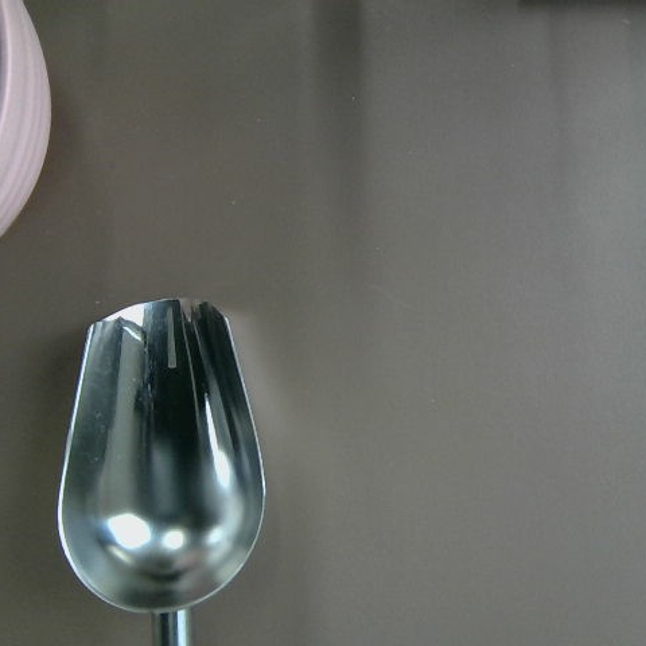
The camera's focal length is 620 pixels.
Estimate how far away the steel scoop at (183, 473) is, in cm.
29.3
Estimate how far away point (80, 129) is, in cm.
32.5
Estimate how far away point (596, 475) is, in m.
0.324
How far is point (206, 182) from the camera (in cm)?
32.5
